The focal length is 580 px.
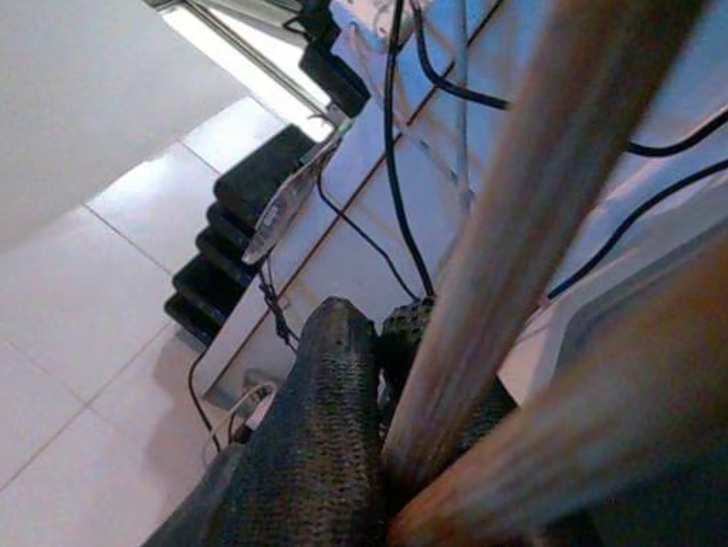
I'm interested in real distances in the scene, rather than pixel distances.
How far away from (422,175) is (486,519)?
435mm

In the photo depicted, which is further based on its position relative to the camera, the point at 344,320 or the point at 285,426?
the point at 344,320

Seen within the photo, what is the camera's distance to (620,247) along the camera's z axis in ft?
1.49

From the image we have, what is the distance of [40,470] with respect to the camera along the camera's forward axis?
772 mm

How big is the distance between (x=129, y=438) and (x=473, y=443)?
0.89m

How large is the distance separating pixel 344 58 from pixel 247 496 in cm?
51.5

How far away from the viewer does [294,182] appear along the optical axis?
1.725ft

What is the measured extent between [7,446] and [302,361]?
2.885ft

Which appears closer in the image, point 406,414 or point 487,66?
point 406,414

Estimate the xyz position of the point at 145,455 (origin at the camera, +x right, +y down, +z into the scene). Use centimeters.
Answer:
(-32.9, 27.4, 83.6)

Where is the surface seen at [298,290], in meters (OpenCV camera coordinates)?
(-0.078, 0.021, 0.664)

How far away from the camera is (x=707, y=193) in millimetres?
397

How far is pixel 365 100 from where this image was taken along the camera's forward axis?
54.8 centimetres

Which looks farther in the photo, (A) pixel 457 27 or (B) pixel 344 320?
(A) pixel 457 27

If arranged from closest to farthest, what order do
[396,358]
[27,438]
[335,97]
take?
[396,358], [335,97], [27,438]

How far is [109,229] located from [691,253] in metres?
0.91

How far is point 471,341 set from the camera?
0.205 ft

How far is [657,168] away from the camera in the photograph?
416 mm

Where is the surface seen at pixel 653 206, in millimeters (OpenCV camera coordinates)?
(214, -49, 428)

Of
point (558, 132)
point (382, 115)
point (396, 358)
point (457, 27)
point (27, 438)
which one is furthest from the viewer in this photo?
point (27, 438)

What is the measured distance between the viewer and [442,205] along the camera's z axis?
49.0cm

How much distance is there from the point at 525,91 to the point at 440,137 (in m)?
0.41

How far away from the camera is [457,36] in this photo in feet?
1.19
